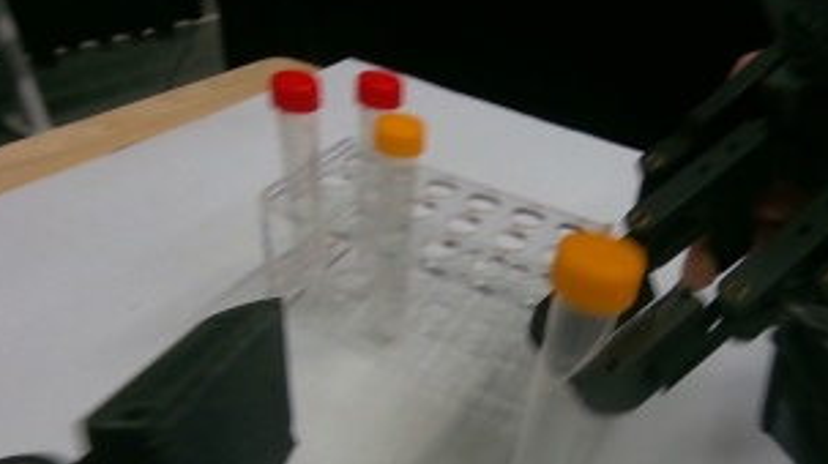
To pick up the orange cap @ (599, 263), how wide is it across?
2 cm

How far is the orange cap @ (599, 263) from me, looking through this camera?
14 cm

